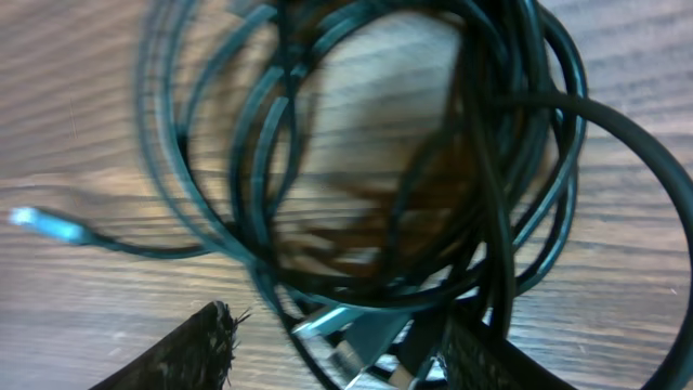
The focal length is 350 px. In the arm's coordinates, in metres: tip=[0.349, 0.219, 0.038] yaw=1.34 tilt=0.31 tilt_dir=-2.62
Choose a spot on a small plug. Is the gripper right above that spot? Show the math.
Small plug: pixel (56, 226)
Going straight down, the gripper lands at: (363, 271)
Gap right in the image ≈ -0.154 m
Gap up in the image ≈ 0.002 m
Image right, in the arm's axes = (cos(yaw), sin(yaw)) = (cos(1.34), sin(1.34)) = (0.229, 0.973)
Image up, in the arm's axes = (-sin(yaw), cos(yaw)) = (-0.973, 0.229)
Move = gap right * image right + gap up * image up = -0.154 * (0.229, 0.973) + 0.002 * (-0.973, 0.229) = (-0.037, -0.149) m
Goal = tip + move = (0.349, 0.219) + (-0.037, -0.149) = (0.312, 0.070) m
Length of the move = sqrt((-0.037)^2 + (-0.149)^2) = 0.154 m
Lined up (within 0.02 m)? 0.154 >= 0.02, so no
